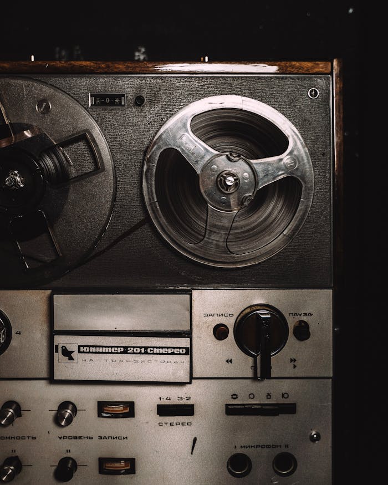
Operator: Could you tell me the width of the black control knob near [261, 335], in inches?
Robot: approx. 2 in
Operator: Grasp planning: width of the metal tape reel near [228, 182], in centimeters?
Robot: approx. 15 cm
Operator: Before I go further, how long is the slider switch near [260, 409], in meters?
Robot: approx. 0.06 m
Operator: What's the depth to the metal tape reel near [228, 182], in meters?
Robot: approx. 0.42 m
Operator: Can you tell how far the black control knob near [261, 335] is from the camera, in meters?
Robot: approx. 0.42 m
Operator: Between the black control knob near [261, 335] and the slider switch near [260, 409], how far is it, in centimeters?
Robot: approx. 7 cm
